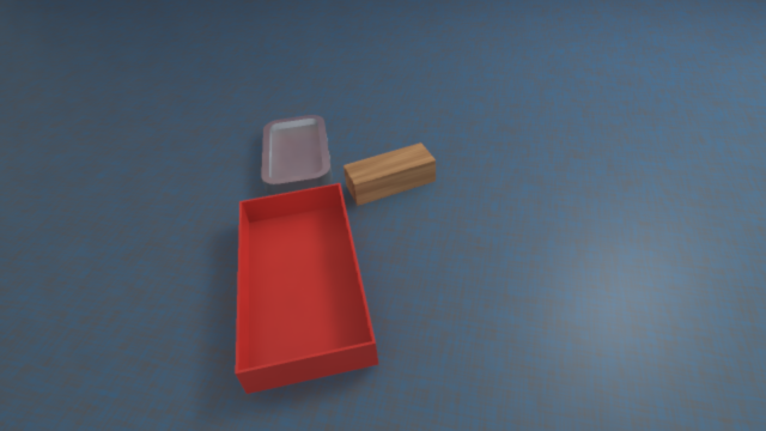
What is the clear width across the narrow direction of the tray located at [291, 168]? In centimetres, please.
5 cm
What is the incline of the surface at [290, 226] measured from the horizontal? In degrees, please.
0 deg
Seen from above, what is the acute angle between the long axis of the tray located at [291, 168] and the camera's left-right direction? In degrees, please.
81 deg
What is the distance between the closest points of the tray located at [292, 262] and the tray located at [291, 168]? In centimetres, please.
3 cm
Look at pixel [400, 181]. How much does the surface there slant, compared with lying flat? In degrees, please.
90 deg
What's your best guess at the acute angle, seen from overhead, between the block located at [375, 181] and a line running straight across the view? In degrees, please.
22 deg
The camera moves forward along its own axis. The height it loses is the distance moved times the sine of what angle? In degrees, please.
43 deg
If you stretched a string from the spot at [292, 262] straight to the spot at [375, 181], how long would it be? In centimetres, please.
10 cm
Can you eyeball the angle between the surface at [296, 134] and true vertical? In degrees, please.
90 deg
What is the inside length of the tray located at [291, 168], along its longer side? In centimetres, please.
10 cm
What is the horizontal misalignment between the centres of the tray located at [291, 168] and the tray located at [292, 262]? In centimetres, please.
17 cm
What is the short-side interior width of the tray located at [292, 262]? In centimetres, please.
9 cm
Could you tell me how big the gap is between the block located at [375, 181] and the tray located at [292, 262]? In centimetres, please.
1 cm
